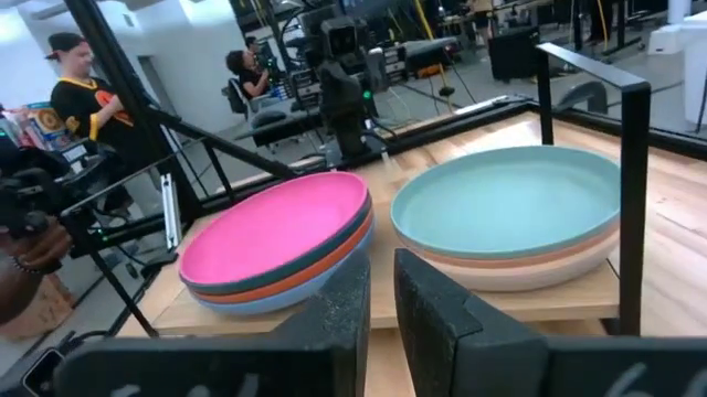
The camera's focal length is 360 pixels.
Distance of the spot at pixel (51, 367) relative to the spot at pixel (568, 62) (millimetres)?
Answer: 514
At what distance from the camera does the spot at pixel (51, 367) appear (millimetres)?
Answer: 347
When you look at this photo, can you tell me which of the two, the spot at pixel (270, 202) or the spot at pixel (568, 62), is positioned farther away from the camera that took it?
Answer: spot at pixel (270, 202)
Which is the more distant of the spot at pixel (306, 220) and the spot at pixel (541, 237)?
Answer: spot at pixel (306, 220)
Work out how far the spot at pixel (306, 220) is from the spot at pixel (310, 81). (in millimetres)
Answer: 267
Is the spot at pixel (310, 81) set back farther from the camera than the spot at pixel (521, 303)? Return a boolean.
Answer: true
